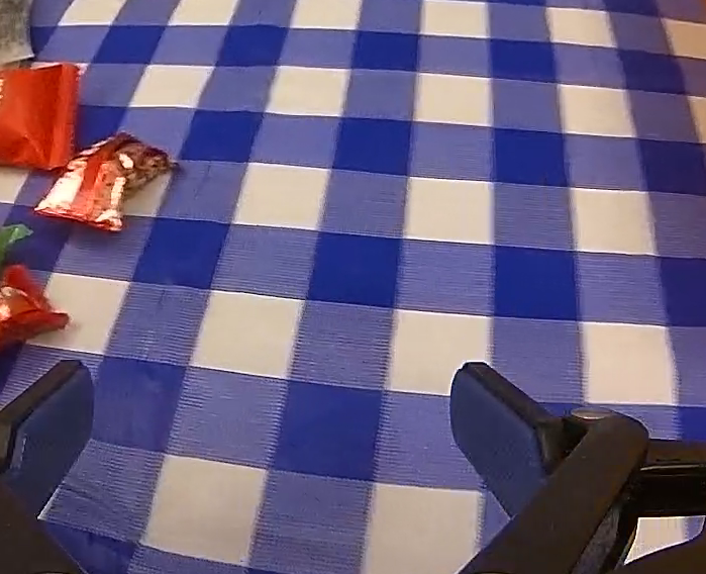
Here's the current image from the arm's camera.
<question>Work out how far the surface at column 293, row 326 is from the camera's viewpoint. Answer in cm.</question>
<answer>about 22.0 cm</answer>
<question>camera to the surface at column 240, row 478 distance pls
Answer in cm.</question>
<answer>about 19.3 cm</answer>
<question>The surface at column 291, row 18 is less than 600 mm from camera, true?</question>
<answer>yes</answer>
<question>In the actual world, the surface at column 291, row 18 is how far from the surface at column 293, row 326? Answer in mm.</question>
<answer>about 154 mm</answer>
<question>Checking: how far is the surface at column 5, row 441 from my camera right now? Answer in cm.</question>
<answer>about 9.1 cm</answer>
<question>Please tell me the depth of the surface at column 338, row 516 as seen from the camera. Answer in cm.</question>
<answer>about 18.7 cm</answer>
